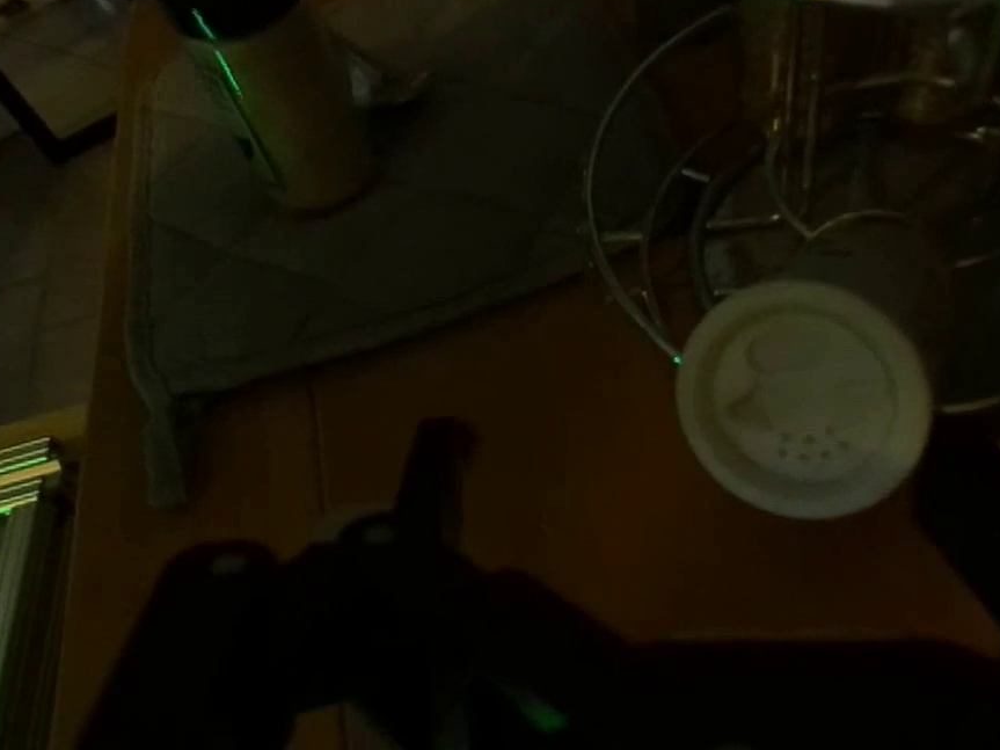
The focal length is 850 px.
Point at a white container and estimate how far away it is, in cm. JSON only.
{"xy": [809, 354], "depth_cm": 12.2}
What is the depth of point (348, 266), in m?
0.297
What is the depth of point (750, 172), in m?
0.280
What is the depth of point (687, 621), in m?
0.210
